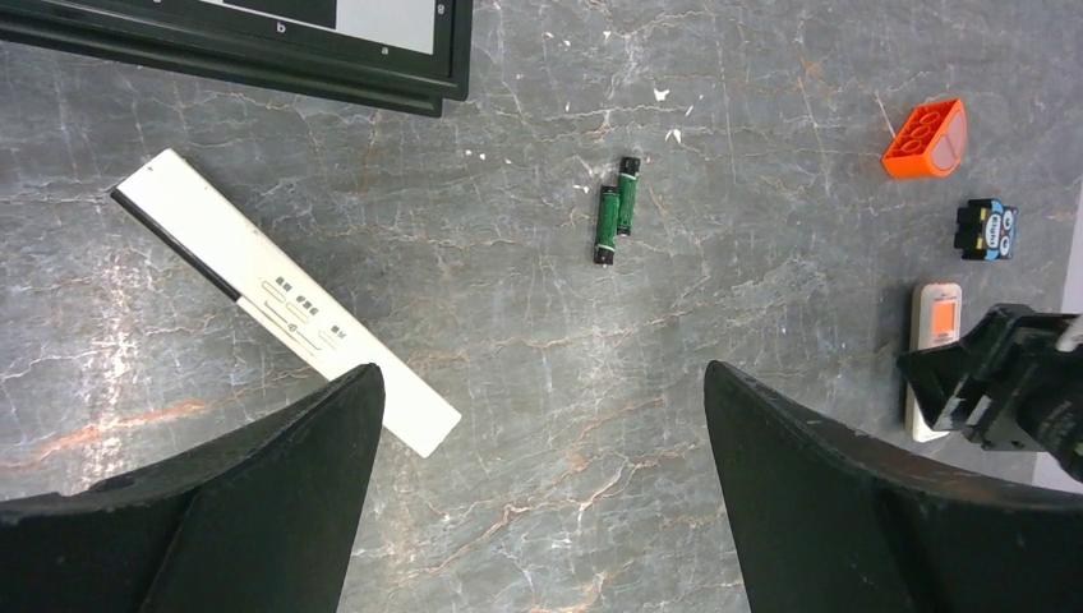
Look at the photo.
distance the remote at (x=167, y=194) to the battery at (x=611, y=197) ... 0.20 metres
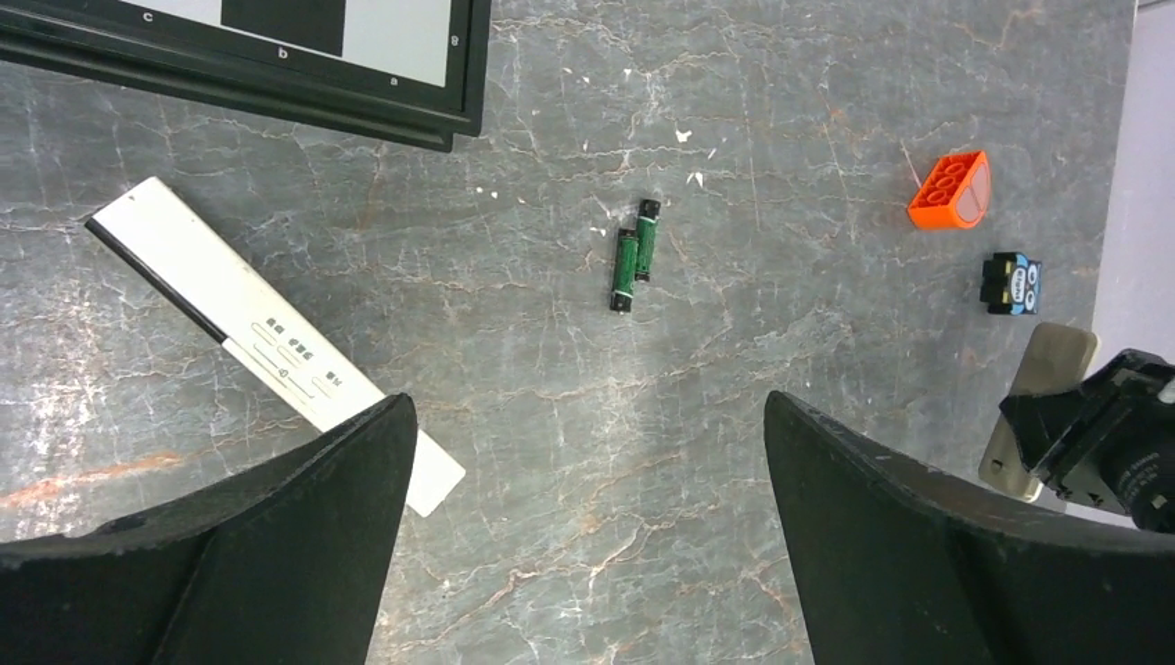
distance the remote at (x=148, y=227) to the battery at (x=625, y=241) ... 0.20 metres
